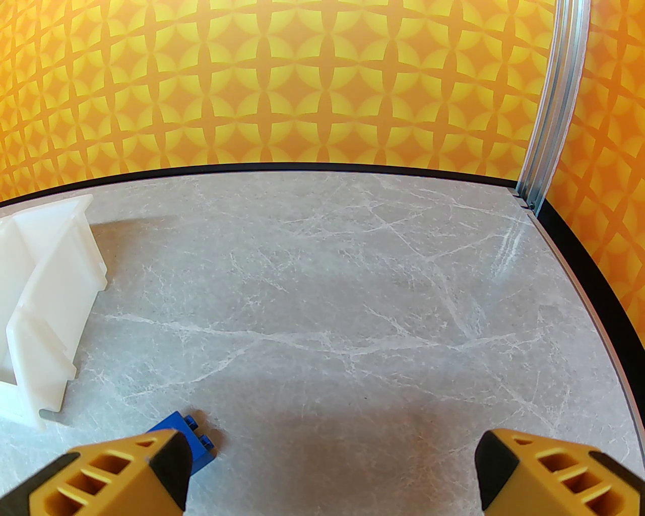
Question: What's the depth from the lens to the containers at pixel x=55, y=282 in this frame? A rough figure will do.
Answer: 172mm

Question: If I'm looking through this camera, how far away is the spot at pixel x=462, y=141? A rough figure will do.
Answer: 405mm

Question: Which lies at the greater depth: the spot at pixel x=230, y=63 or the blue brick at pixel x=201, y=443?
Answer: The spot at pixel x=230, y=63

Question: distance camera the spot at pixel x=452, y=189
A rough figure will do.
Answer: 385mm

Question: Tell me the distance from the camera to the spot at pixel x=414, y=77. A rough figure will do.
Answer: 350mm

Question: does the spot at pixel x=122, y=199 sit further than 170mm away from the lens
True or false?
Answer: True

